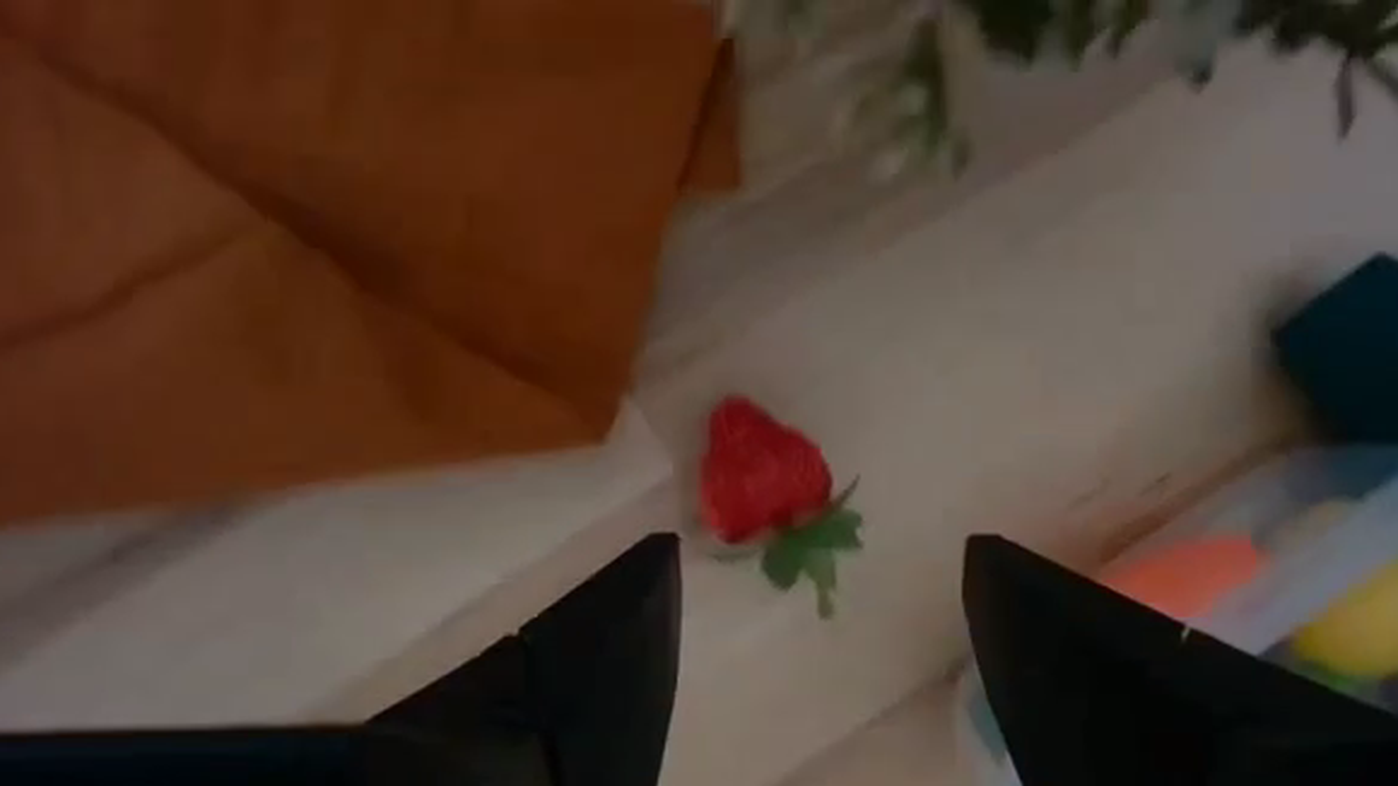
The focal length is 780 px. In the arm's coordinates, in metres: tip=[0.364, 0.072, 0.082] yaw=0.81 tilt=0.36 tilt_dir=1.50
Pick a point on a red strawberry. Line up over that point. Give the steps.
Red strawberry: pixel (762, 466)
Going straight down, the gripper lands at: (716, 488)
Offset right in the picture: about 0.010 m
Offset up in the picture: about 0.005 m
Picture right, in the arm's axes = (cos(yaw), sin(yaw)) = (cos(0.81), sin(0.81)) = (0.689, 0.724)
Picture up, in the arm's axes = (-sin(yaw), cos(yaw)) = (-0.724, 0.689)
Move = offset right * picture right + offset up * picture up = 0.010 * (0.689, 0.724) + 0.005 * (-0.724, 0.689) = (0.003, 0.011) m
Goal = tip + move = (0.364, 0.072) + (0.003, 0.011) = (0.367, 0.083) m
Distance to move = sqrt(0.003^2 + 0.011^2) = 0.011 m
Lined up to begin with (within 0.02 m)? 0.011 < 0.02, so yes
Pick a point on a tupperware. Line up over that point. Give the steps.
Tupperware: pixel (1254, 601)
Going straight down, the gripper lands at: (716, 488)
Offset right in the picture: about 0.108 m
Offset up in the picture: about -0.022 m
Picture right, in the arm's axes = (cos(yaw), sin(yaw)) = (cos(0.81), sin(0.81)) = (0.689, 0.724)
Picture up, in the arm's axes = (-sin(yaw), cos(yaw)) = (-0.724, 0.689)
Move = offset right * picture right + offset up * picture up = 0.108 * (0.689, 0.724) + (-0.022) * (-0.724, 0.689) = (0.090, 0.063) m
Goal = tip + move = (0.364, 0.072) + (0.090, 0.063) = (0.454, 0.135) m
Distance to move = sqrt(0.090^2 + 0.063^2) = 0.110 m
Lined up to begin with (within 0.02 m)? 0.110 >= 0.02, so no
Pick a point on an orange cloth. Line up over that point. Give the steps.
Orange cloth: pixel (295, 218)
Going straight down, the gripper lands at: (716, 488)
Offset right in the picture: about -0.084 m
Offset up in the picture: about 0.058 m
Picture right, in the arm's axes = (cos(yaw), sin(yaw)) = (cos(0.81), sin(0.81)) = (0.689, 0.724)
Picture up, in the arm's axes = (-sin(yaw), cos(yaw)) = (-0.724, 0.689)
Move = offset right * picture right + offset up * picture up = -0.084 * (0.689, 0.724) + 0.058 * (-0.724, 0.689) = (-0.100, -0.021) m
Goal = tip + move = (0.364, 0.072) + (-0.100, -0.021) = (0.264, 0.051) m
Distance to move = sqrt((-0.100)^2 + (-0.021)^2) = 0.102 m
Lined up to begin with (within 0.02 m)? 0.102 >= 0.02, so no
